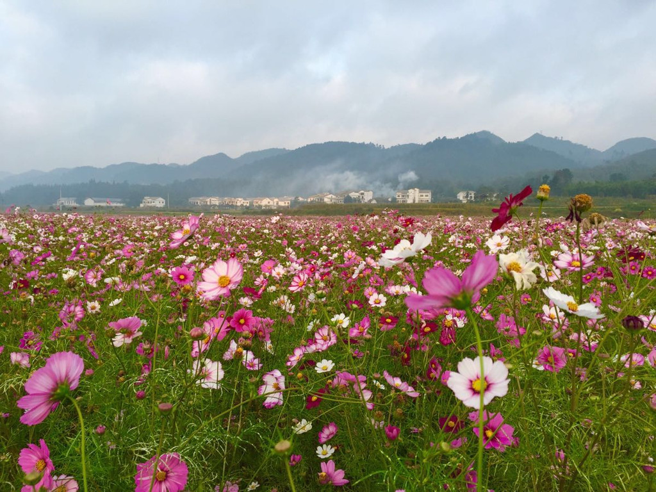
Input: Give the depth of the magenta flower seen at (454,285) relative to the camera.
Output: 0.363 meters
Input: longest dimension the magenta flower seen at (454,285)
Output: 0.087 meters
